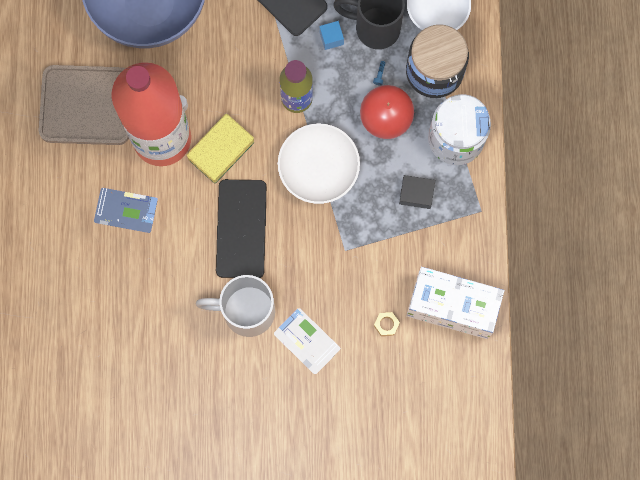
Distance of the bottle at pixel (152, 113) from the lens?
roughly 6.6 feet
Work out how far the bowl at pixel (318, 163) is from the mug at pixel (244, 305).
roughly 0.8 feet
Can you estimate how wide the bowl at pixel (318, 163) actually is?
roughly 0.4 feet
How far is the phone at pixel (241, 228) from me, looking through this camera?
roughly 7.3 feet
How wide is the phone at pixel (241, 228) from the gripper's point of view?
roughly 0.2 feet
